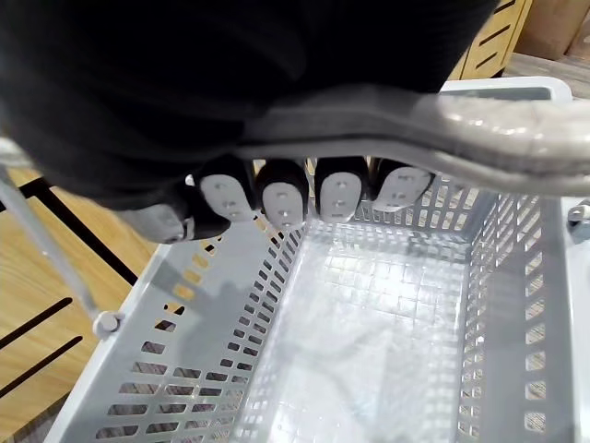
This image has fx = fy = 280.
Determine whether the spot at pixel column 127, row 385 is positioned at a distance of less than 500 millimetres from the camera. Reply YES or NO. YES
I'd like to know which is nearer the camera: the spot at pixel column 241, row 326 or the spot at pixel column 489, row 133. the spot at pixel column 489, row 133
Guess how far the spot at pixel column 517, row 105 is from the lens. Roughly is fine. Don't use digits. fifty-six millimetres
